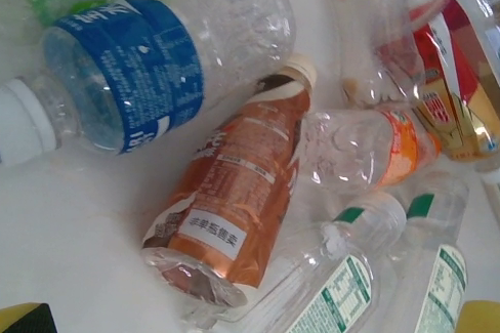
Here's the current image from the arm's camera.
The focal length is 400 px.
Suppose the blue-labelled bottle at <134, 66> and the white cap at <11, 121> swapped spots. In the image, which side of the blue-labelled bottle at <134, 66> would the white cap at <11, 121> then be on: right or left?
right
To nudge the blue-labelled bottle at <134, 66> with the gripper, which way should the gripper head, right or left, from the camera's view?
left
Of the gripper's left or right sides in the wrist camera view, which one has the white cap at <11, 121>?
left
